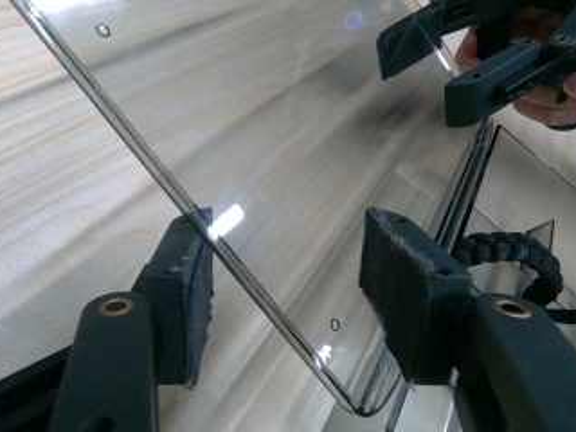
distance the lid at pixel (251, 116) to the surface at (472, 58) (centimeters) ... 14
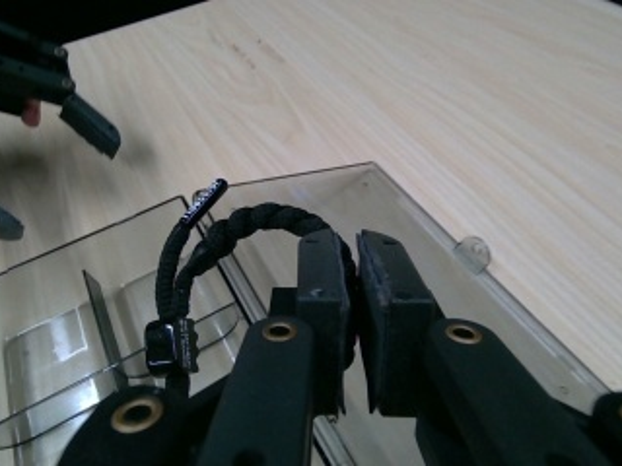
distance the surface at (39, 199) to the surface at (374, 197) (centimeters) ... 23
